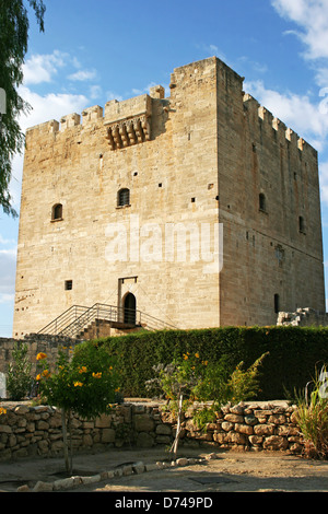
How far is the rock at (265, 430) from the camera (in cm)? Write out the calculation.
Edges: (253, 430), (274, 430)
Physical size ≈ 33.8 cm
Size in the image = 274 − 253 = 21 px
Focal length ≈ 510 px
Depth = focal length × physical size ÷ size in the image = 510 × 33.8 ÷ 21 = 820.9 cm
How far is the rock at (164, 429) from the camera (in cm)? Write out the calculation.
Edges: (155, 429), (171, 430)
Physical size ≈ 29.4 cm
Size in the image = √((171 − 155)² + (430 − 429)²) = 16 px
Depth = focal length × physical size ÷ size in the image = 510 × 29.4 ÷ 16 = 937.1 cm
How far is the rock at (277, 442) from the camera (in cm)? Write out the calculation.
Edges: (262, 443), (288, 443)
Physical size ≈ 40.1 cm
Size in the image = 288 − 262 = 26 px
Depth = focal length × physical size ÷ size in the image = 510 × 40.1 ÷ 26 = 786.6 cm
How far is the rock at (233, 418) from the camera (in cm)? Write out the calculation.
Edges: (224, 417), (243, 420)
Physical size ≈ 32.8 cm
Size in the image = √((243 − 224)² + (420 − 417)²) = 19 px
Depth = focal length × physical size ÷ size in the image = 510 × 32.8 ÷ 19 = 880.4 cm
